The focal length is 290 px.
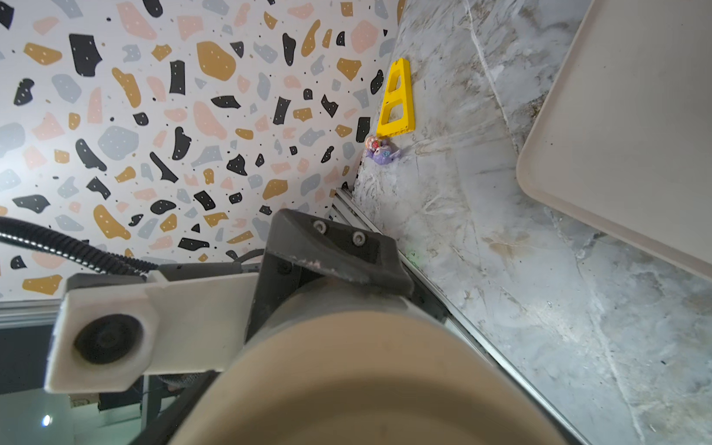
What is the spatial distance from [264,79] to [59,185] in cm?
39.5

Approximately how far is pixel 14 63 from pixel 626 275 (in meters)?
0.794

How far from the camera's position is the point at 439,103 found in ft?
1.465

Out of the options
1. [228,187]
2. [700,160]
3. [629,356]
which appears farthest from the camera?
[228,187]

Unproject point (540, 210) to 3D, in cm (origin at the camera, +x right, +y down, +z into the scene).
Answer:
(19.6, -1.2, 31.1)

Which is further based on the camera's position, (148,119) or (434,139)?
(148,119)

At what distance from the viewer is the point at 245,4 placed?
501 mm

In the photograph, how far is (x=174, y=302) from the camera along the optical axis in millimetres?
134

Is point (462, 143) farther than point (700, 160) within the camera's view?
Yes

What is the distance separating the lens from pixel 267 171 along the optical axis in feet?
2.099

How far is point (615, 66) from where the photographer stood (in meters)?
0.259

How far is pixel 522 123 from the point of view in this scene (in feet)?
1.094

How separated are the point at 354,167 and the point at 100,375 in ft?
2.117

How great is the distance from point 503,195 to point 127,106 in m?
0.606

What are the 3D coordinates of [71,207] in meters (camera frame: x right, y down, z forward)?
(-0.509, -0.026, 0.516)

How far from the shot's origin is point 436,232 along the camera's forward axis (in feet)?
1.432

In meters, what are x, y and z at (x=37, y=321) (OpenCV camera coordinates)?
(-0.601, 0.174, 0.545)

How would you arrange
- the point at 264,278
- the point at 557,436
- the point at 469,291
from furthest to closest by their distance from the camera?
the point at 469,291, the point at 264,278, the point at 557,436

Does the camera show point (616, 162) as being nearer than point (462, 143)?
Yes

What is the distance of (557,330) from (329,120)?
543 mm

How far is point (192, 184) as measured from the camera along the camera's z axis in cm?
58.6

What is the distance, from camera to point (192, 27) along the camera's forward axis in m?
0.486

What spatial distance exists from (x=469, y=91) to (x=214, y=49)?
1.436ft
